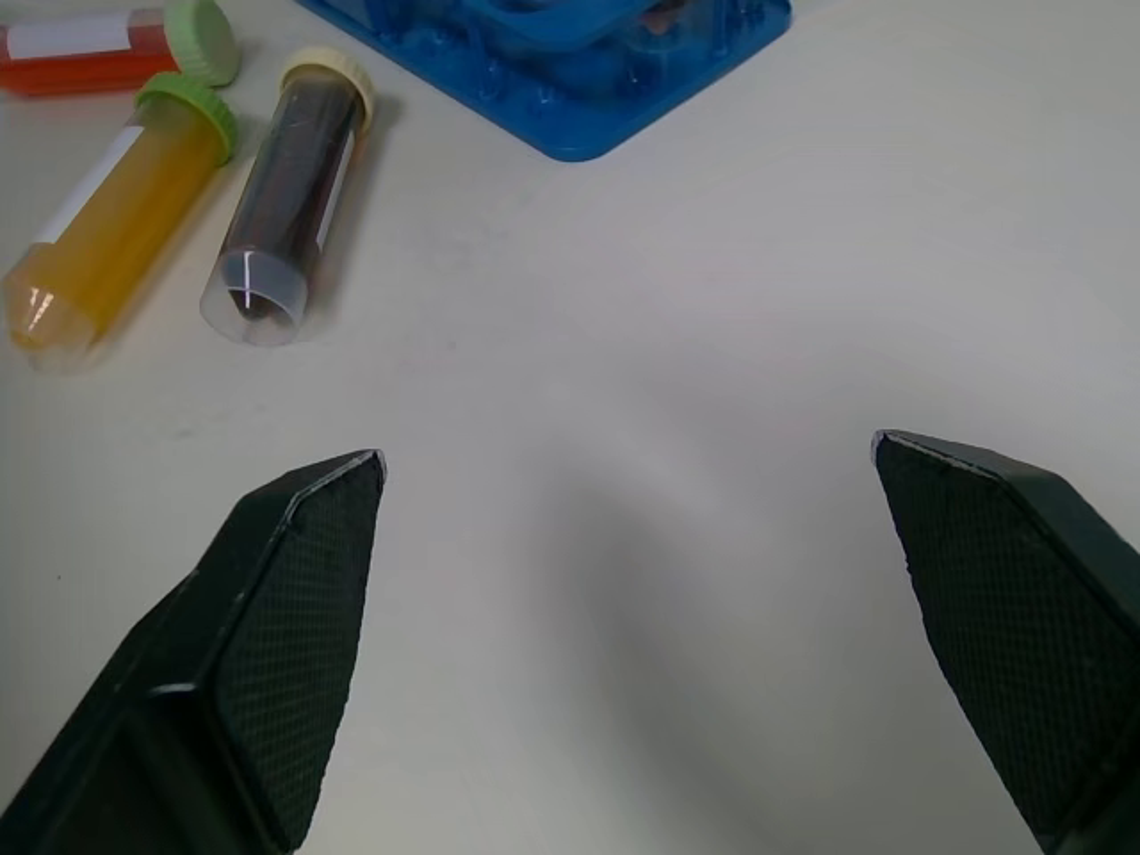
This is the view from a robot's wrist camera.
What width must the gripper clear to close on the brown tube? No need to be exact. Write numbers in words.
Three centimetres

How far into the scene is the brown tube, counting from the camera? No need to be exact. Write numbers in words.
Twenty-three centimetres

